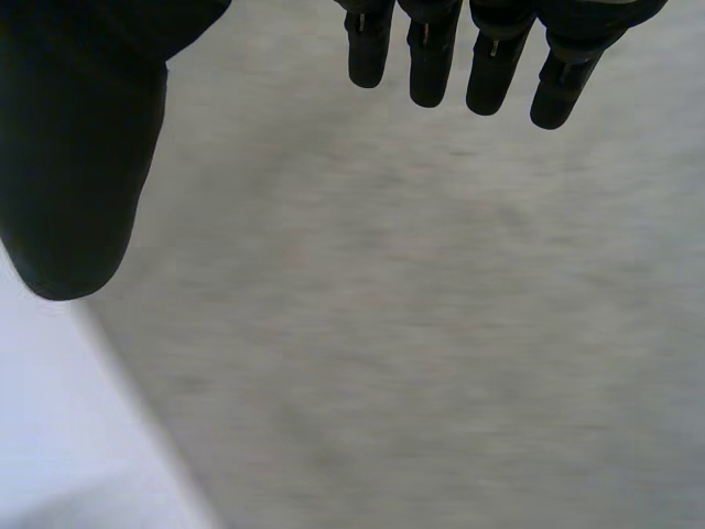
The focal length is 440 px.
How far is it from the spot at x=272, y=78 over to the spot at x=449, y=151 (mm)? Reply in plain English. Answer: The real-world distance between the spot at x=272, y=78 and the spot at x=449, y=151 is approximately 296 mm.
Based on this photo, what's the distance between the spot at x=165, y=305 and the spot at x=500, y=241 (mm)? Reply in plain English. Answer: Measured point to point, the spot at x=165, y=305 and the spot at x=500, y=241 are 478 mm apart.
how far the spot at x=483, y=496 from the spot at x=434, y=478
(in mm) Reply in plain English. Answer: The 3D distance between the spot at x=483, y=496 and the spot at x=434, y=478 comes to 63 mm.
distance from camera to the spot at x=500, y=241 (mm)? Reply in plain English. Answer: The spot at x=500, y=241 is at a depth of 601 mm.
Could you check if the spot at x=434, y=478 is closer to the camera than 400 mm? (yes/no) Answer: No
